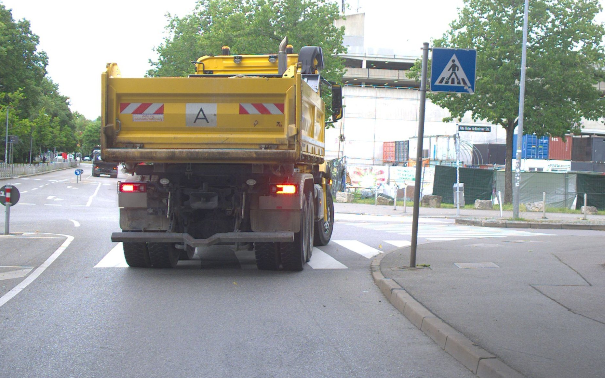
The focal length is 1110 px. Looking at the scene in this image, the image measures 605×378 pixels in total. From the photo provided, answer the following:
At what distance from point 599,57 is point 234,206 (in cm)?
3439

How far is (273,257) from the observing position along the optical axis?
48.4 feet

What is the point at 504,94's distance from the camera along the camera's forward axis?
4466cm

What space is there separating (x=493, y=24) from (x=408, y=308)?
39.4 metres

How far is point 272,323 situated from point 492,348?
8.55ft

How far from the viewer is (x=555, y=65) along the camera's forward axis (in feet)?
147

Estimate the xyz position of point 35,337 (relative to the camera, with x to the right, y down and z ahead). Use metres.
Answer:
(-2.20, 1.22, 9.19)

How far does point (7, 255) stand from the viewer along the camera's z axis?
16.9 meters

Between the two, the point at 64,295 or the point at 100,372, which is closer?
the point at 100,372

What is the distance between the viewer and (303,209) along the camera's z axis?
14508 mm

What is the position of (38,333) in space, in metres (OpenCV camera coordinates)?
(-2.27, 1.24, 9.59)

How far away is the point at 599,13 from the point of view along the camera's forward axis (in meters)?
47.0

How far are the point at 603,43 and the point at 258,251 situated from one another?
35955mm

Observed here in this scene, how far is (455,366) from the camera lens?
8.18 meters

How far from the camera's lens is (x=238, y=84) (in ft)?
61.9

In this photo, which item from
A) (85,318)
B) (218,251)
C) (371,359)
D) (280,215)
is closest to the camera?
(371,359)

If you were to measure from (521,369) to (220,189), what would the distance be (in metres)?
7.46

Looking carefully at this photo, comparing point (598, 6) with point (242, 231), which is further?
point (598, 6)

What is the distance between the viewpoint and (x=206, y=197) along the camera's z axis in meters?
14.2

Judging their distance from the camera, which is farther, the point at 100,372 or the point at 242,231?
the point at 242,231

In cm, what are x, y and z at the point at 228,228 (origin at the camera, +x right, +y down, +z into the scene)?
(-100, 52, 1510)

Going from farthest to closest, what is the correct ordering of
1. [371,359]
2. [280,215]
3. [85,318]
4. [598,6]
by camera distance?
1. [598,6]
2. [280,215]
3. [85,318]
4. [371,359]

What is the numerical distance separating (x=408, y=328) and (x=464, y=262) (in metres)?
6.43
